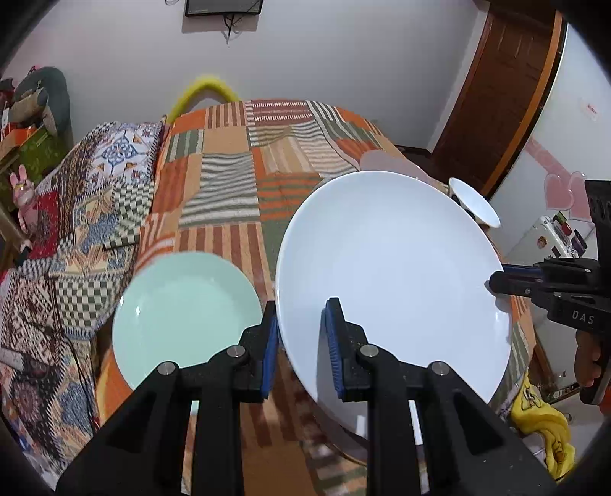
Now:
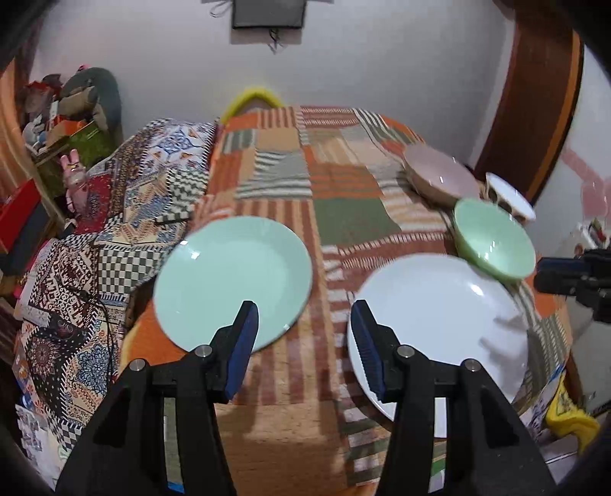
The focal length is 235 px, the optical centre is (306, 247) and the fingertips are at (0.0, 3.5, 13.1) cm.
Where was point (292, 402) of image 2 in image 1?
[260, 445]
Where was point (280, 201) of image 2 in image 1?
[226, 226]
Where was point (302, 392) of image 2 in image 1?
[268, 435]
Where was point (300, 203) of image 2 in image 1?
[248, 227]
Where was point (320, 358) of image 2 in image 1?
[280, 403]
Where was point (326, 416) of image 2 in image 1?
[294, 455]
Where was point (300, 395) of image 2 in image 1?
[267, 438]
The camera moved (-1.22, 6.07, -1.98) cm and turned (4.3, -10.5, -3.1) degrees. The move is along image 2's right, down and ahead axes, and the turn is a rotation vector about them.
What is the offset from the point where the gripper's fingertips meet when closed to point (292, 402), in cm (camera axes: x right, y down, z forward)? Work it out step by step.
Match in image 1: (260, 445)
Lens distortion: too large to triangulate
Depth by eye: about 16.5 cm
Right of the camera: about -1.2 cm
Down from the camera: about 13.0 cm
Offset = (right, down, depth) - fingertips = (-1.2, 13.0, 16.5) - (0.0, 3.5, 13.1) = (-1.2, 9.5, 3.4) cm
Between the fingers? no
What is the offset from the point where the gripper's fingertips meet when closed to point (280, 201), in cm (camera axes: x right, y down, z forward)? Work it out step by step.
Match in image 1: (226, 226)
Lens distortion: small
With the camera's turn undone = (226, 226) rotated by (-4.3, 10.5, 3.1) degrees = (273, 241)
Disparity in y = 241 - 201 = 40 px
Pixels from centre = 241 - 247 = -6 px
Depth = (focal length * move down - pixels from centre * move ahead) / disparity = (235 * 6.07 - (-6) * (-1.98)) / 40 = (1426.45 - 11.88) / 40 = 1414.57 / 40 = 35.4 cm
Right of the camera: about -4.0 cm
Down from the camera: about -7.1 cm
Offset = (right, down, depth) - fingertips = (-4.0, -7.1, 35.4) - (0.0, 3.5, 13.1) = (-4.0, -10.6, 22.3) cm
Between the fingers? no
